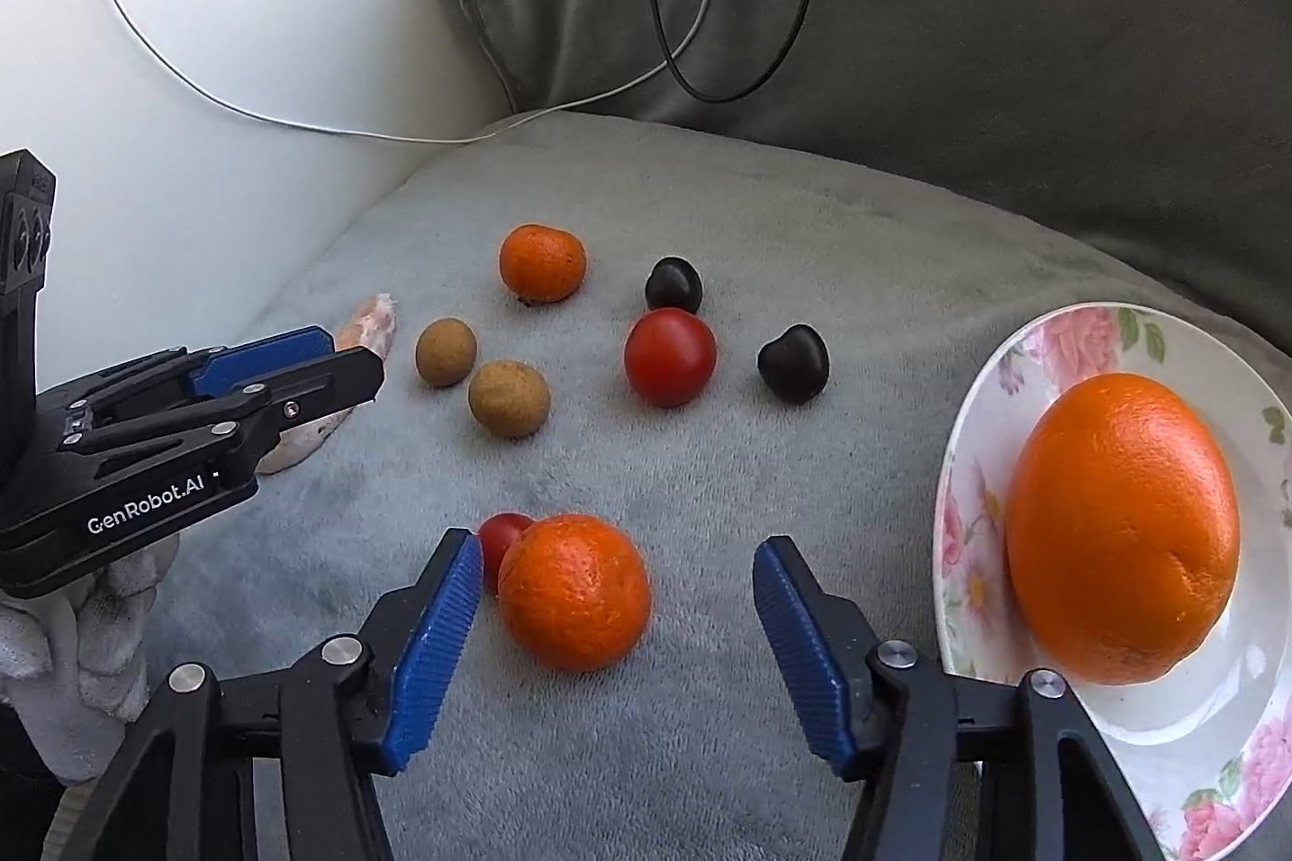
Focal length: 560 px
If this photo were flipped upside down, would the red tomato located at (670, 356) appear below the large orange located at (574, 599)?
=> yes
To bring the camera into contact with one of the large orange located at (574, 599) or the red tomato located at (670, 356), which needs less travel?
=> the large orange
